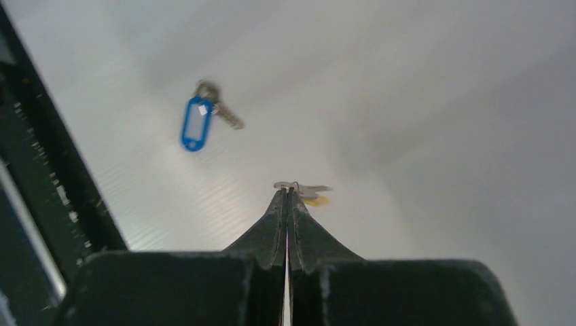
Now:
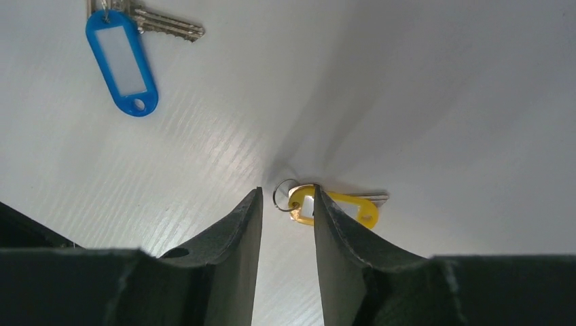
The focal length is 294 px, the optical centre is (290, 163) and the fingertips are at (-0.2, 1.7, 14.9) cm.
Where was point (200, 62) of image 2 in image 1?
[233, 139]
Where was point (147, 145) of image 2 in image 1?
[182, 166]
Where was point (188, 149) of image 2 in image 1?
[203, 179]
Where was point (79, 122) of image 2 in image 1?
[154, 138]
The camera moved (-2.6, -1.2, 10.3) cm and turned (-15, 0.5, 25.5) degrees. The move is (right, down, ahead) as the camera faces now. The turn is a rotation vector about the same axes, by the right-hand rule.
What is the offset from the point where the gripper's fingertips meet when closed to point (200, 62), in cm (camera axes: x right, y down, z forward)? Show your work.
Same point in image 1: (233, 139)
Lens distortion: small
Corrected for the turn = (233, 139) rotated by (15, -0.5, -25.5) degrees = (205, 90)
Disparity in y = 90 - 62 = 28 px
Pixels from centre = 90 - 163 = -73 px
Depth = (focal length * move down - pixels from centre * move ahead) / disparity = (294 * (-1.2) - (-73) * 10.3) / 28 = (-352.8 - (-751.9)) / 28 = 399.1 / 28 = 14.3 cm
Right of the camera = (x - centre x) * depth / focal length = (200 - 290) * 14.3 / 294 = -4.4 cm
Down from the camera = (y - centre y) * depth / focal length = (62 - 163) * 14.3 / 294 = -4.9 cm
Offset = (right, down, depth) - fingertips = (-4.4, -4.9, 14.3) - (-0.2, 1.7, 14.9) = (-4.2, -6.6, -0.6) cm
Between the fingers? no
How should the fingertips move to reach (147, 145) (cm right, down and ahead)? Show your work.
Same point in image 1: (182, 166)
Lens distortion: small, but the parallax is too slight for a reliable depth
Estimated depth ≈ 15.6 cm
Right of the camera = (x - centre x) * depth / focal length = (147 - 290) * 15.6 / 294 = -7.6 cm
Down from the camera = (y - centre y) * depth / focal length = (145 - 163) * 15.6 / 294 = -1.0 cm
Offset = (right, down, depth) - fingertips = (-7.6, -1.0, 15.6) - (-0.2, 1.7, 14.9) = (-7.4, -2.7, 0.7) cm
Between the fingers? no
